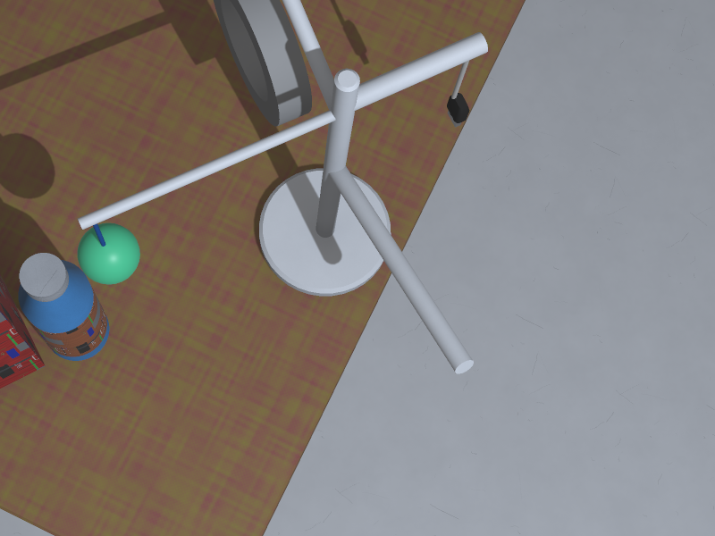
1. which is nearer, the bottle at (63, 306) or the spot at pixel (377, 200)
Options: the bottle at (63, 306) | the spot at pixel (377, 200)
the bottle at (63, 306)
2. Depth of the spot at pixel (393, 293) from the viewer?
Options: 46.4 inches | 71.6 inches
71.6 inches
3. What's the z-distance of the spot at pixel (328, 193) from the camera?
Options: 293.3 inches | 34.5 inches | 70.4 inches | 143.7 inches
34.5 inches
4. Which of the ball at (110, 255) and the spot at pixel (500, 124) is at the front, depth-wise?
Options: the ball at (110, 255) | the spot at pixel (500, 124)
the ball at (110, 255)
